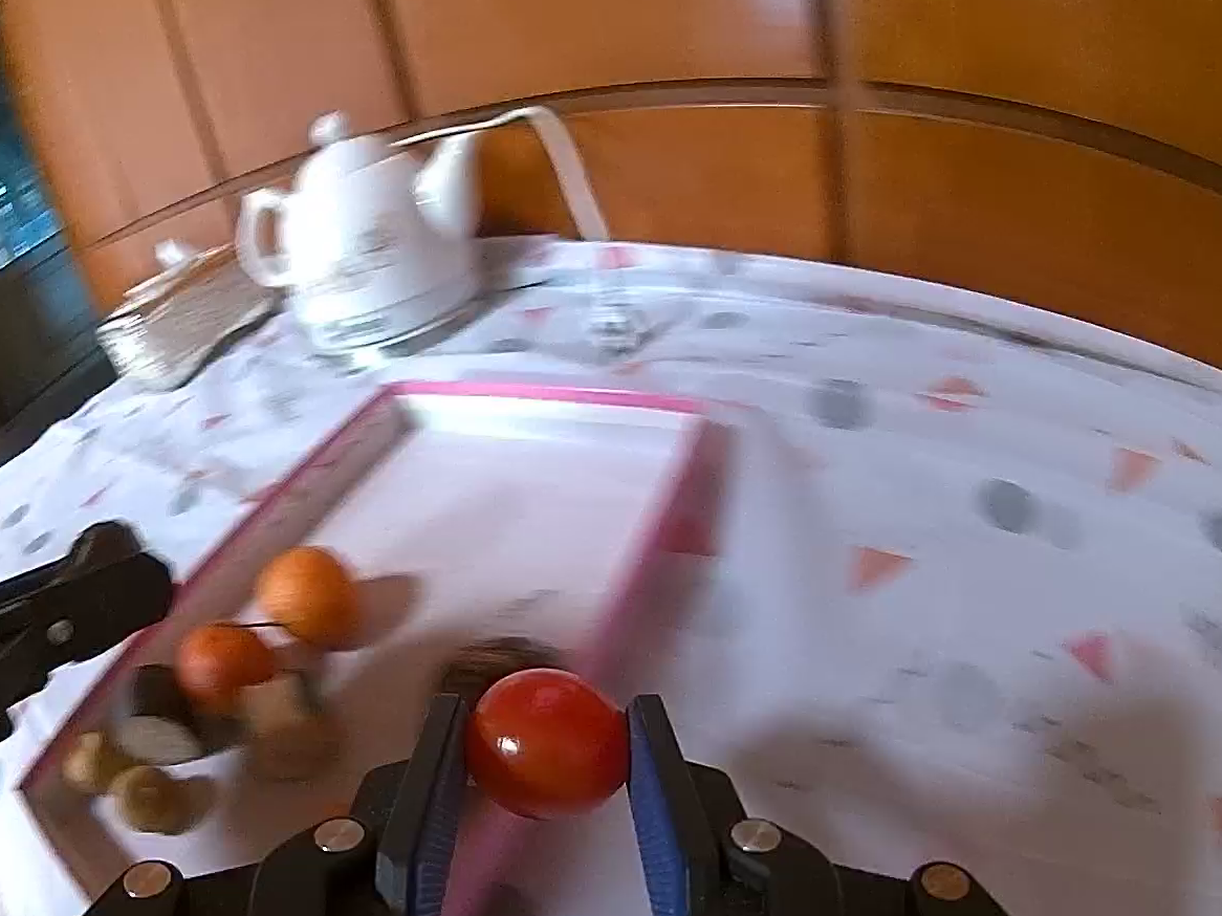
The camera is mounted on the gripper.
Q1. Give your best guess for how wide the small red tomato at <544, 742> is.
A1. Somewhere near 2.9 cm.

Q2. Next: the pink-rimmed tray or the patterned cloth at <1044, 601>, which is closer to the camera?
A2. The patterned cloth is nearer the lens.

